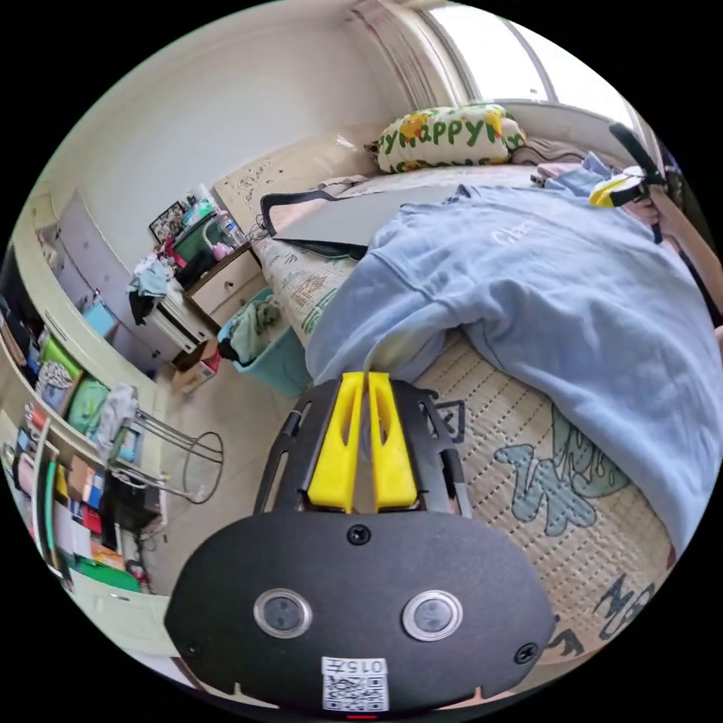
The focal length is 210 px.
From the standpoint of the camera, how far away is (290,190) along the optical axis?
4.057 feet

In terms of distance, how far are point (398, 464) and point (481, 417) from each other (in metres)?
0.079

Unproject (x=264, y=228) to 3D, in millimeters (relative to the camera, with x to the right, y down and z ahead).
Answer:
(-585, -819, 999)

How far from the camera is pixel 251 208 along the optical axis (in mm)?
1188

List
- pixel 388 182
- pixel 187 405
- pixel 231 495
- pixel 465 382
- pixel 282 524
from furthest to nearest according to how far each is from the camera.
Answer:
pixel 187 405 → pixel 388 182 → pixel 231 495 → pixel 465 382 → pixel 282 524

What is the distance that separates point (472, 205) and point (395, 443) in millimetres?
409

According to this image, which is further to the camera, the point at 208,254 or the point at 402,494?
the point at 208,254

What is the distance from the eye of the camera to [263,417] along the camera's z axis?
2.663ft

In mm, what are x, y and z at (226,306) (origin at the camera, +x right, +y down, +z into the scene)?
(-891, -402, 1160)

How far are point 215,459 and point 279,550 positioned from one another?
41.66 inches

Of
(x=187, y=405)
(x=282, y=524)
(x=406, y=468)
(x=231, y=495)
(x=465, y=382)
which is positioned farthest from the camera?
(x=187, y=405)

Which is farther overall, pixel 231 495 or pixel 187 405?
pixel 187 405

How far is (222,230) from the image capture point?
1027 millimetres

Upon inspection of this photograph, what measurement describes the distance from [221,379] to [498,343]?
4.516ft

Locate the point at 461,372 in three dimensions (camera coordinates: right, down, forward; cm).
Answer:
(6.9, 0.3, 14.2)

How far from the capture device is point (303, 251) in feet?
1.639

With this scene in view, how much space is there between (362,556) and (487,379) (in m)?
0.130

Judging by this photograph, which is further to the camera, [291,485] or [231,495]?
[231,495]

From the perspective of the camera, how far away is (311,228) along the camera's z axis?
61.8 cm

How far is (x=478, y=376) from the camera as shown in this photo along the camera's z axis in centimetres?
13.5

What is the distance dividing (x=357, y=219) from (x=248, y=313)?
477 mm

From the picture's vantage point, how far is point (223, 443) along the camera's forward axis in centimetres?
82.0

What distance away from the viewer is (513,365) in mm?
121
